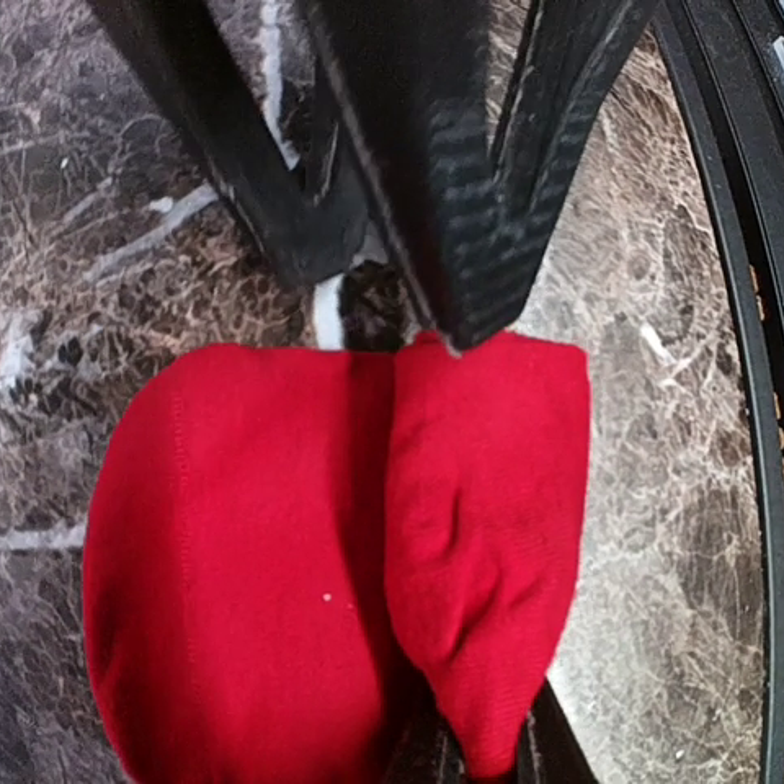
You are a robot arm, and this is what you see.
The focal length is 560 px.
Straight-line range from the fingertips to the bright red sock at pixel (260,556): 0.045 m.
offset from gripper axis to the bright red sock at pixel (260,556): Left by 0.038 m; up by 0.024 m.
